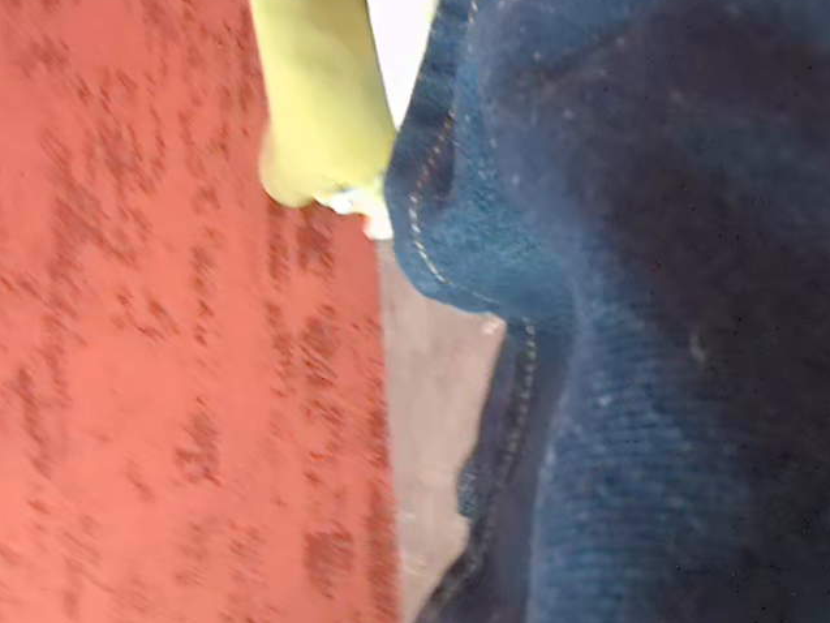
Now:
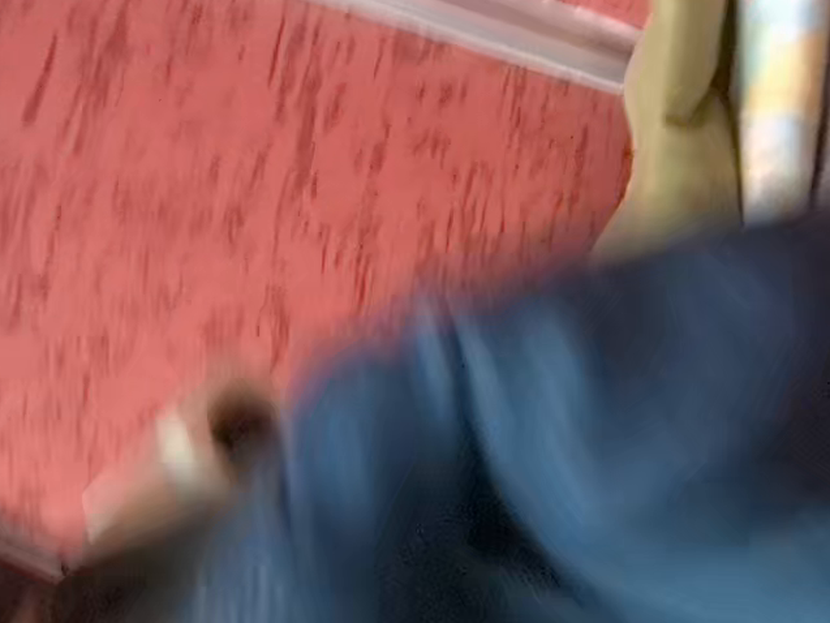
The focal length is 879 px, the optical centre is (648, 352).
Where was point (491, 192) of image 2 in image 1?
[137, 104]
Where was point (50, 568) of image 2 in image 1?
out of view
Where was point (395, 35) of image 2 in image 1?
out of view
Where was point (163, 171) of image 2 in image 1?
out of view
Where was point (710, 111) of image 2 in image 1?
out of view
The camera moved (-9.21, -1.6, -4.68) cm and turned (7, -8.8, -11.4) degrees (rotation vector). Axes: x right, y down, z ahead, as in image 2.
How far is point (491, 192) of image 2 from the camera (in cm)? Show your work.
Match in image 1: (137, 104)
Lens distortion: small, but non-square pixels can throw off triangulation
Estimated depth ~ 68.6 cm
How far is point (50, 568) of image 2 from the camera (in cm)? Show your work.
Match in image 1: out of view, so can't triangulate
Estimated depth ~ 16.3 cm
